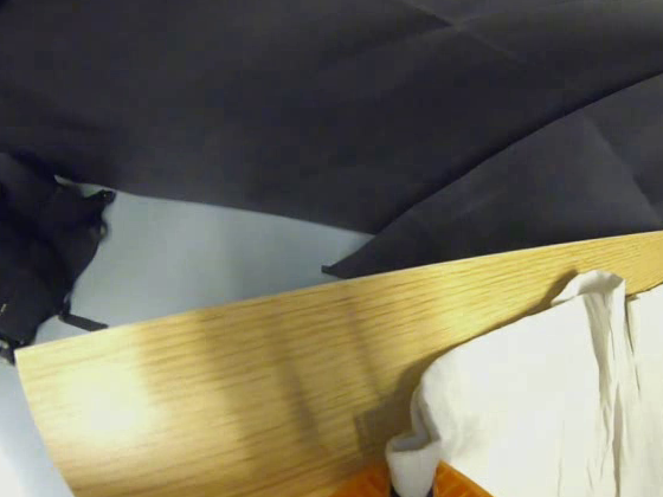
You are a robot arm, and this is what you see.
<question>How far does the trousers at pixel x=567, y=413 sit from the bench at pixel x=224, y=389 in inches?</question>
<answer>~7.4 in</answer>
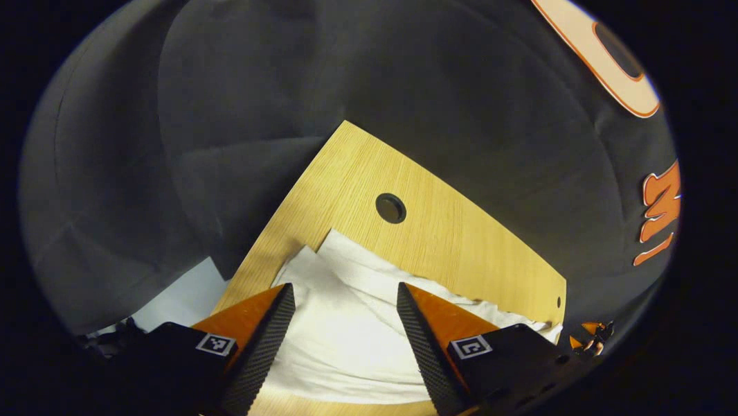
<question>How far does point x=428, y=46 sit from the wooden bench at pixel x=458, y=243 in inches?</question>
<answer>~15.6 in</answer>
